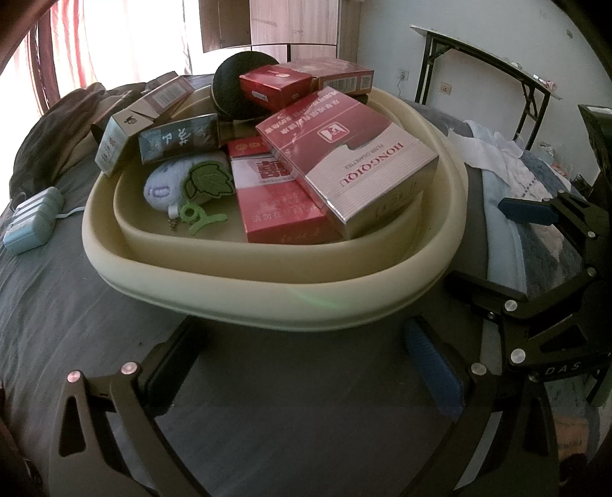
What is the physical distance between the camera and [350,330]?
0.352 feet

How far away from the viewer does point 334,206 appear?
0.262 feet

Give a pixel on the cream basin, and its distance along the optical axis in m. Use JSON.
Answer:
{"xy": [267, 302], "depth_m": 0.066}

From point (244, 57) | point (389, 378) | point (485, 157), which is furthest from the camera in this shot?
point (485, 157)

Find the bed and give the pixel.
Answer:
(76,306)

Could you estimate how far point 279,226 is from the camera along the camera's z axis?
0.09m

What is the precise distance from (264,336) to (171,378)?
0.160ft

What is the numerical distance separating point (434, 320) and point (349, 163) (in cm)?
9.0

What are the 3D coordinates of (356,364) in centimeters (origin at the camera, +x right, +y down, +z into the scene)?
(2.5, 5.2, 9.8)

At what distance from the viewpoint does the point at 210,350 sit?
3.99 inches

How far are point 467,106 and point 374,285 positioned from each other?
2022mm

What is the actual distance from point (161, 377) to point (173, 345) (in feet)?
0.06

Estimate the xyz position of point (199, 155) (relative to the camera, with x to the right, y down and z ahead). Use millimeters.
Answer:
(-55, -51, 109)

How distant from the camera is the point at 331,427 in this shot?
82mm

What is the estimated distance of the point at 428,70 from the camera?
3.813 ft

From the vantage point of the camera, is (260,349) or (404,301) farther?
(260,349)

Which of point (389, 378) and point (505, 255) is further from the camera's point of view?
point (505, 255)

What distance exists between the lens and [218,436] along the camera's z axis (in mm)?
77

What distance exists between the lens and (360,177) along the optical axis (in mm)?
81
